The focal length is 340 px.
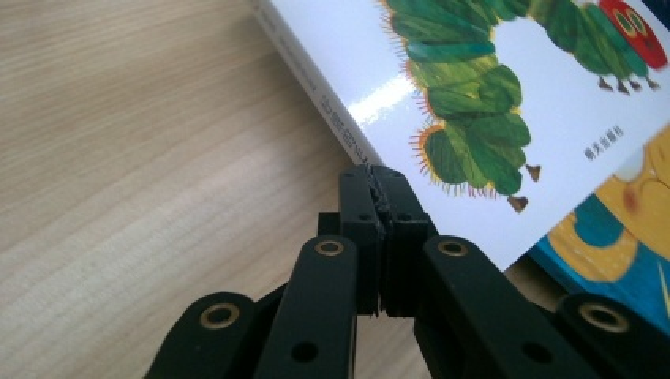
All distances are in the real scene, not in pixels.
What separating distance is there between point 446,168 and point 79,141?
0.127 meters

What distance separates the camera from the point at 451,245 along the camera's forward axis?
72mm

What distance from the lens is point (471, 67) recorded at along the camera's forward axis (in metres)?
0.110

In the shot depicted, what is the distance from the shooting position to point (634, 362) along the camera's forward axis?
4.9 centimetres

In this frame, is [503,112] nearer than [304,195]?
Yes

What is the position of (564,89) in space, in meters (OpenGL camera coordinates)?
(0.085, 0.037, -0.126)

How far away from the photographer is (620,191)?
141mm

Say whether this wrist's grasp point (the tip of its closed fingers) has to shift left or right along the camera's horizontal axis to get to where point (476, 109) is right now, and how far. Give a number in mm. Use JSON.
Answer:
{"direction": "right", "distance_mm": 33}

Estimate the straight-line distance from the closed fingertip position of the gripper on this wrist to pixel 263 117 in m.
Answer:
0.061

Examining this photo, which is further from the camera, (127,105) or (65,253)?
(127,105)

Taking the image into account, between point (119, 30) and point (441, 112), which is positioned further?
point (119, 30)

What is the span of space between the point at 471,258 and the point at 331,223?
33 mm

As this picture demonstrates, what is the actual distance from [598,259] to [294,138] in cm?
12.6

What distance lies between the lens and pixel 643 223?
0.138 m

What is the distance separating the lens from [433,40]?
0.357ft

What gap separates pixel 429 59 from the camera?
105 mm

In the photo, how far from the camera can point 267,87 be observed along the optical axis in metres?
0.150

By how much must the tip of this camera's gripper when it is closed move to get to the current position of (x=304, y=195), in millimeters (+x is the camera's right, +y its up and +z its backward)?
(-22, 0, -26)

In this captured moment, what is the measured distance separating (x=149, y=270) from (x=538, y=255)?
138 millimetres

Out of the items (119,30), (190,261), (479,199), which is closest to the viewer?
(479,199)

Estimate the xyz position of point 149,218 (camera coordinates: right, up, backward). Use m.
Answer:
(-0.066, -0.010, -0.121)

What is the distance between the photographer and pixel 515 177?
0.329ft

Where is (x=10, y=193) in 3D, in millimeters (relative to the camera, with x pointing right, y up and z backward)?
(-108, -1, -113)

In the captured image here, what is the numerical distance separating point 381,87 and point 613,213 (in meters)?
0.112

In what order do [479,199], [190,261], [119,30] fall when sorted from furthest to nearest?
[119,30]
[190,261]
[479,199]

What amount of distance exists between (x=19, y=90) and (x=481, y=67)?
163 mm

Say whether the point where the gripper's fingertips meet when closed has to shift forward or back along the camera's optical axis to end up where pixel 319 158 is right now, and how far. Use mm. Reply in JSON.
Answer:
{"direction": "forward", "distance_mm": 33}
